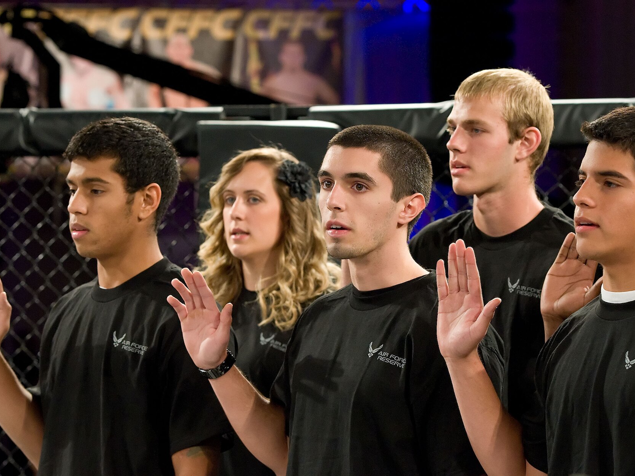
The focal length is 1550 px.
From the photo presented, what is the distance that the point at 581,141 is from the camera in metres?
4.53

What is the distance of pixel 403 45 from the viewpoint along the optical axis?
34.9 feet

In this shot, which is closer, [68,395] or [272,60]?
[68,395]

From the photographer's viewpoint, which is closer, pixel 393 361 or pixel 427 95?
pixel 393 361

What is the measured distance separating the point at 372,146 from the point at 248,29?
25.8 ft

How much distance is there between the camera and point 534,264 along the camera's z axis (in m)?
4.15

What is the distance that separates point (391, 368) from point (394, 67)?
784 cm

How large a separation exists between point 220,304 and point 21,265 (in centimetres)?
471

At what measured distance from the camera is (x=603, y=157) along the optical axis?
285 cm

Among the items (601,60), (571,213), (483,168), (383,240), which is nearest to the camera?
(383,240)

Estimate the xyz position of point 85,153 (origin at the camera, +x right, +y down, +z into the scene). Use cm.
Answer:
(-59, -22, 394)

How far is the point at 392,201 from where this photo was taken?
3.34 metres

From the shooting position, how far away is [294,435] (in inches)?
129

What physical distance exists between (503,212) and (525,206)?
7 cm

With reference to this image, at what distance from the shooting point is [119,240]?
386 cm

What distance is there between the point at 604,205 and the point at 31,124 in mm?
2804

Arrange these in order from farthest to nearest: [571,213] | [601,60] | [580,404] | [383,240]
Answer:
[601,60], [571,213], [383,240], [580,404]

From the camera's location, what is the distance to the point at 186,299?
3.36 m

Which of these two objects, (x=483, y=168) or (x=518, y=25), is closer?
(x=483, y=168)

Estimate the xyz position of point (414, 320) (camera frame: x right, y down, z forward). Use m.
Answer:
(0.20, 0.17, 3.13)

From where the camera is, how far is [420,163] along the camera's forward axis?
348cm

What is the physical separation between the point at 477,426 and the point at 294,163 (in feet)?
6.77

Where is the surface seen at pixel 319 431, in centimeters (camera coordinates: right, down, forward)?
(1, 40, 319)
